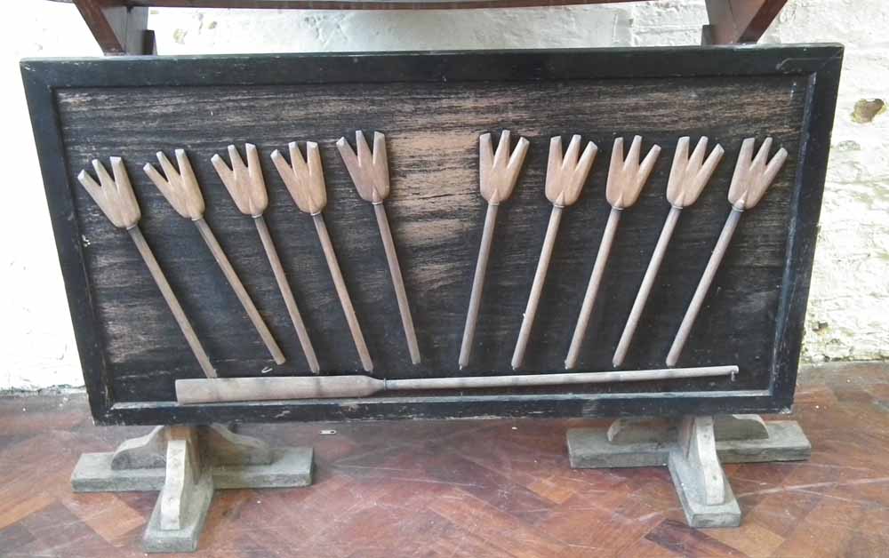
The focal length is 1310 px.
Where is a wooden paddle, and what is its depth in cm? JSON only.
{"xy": [425, 384], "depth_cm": 245.8}
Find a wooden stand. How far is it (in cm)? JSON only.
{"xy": [691, 454], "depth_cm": 258.8}
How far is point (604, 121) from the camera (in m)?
2.278
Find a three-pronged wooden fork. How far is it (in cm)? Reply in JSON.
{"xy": [255, 207], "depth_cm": 230.7}
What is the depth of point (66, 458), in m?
2.767
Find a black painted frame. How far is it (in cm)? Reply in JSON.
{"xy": [444, 69], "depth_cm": 223.4}
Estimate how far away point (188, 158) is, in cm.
228.7
